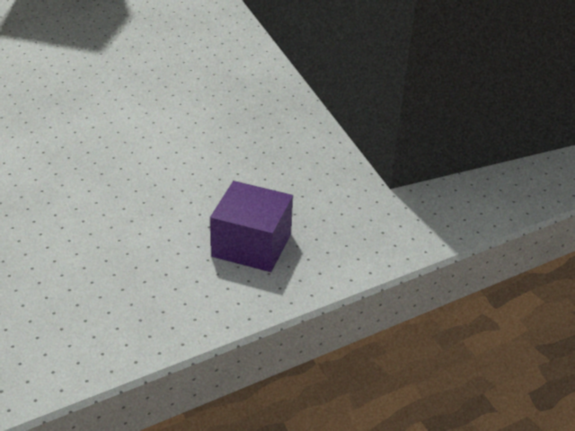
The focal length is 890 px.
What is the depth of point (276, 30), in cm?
51.8
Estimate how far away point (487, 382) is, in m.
1.15
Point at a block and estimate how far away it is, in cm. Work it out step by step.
Location: (251, 225)
Endpoints: (240, 264), (259, 187)
Apparent size = sqrt((259 - 240)^2 + (264 - 187)^2) = 79 px
Actual size: about 3.4 cm
Distance from the camera = focal length * actual size / apparent size = 890 * 3.4 / 79 = 38.3 cm
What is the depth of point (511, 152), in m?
0.44
